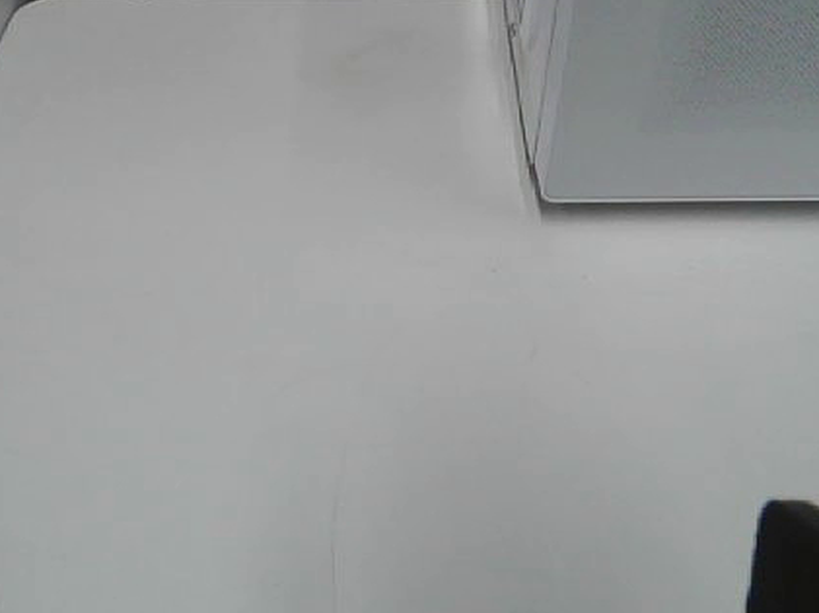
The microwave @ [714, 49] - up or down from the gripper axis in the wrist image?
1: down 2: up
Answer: 2
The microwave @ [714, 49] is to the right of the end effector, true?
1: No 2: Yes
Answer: 2
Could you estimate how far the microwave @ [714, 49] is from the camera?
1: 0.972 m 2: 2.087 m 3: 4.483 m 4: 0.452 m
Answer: 4
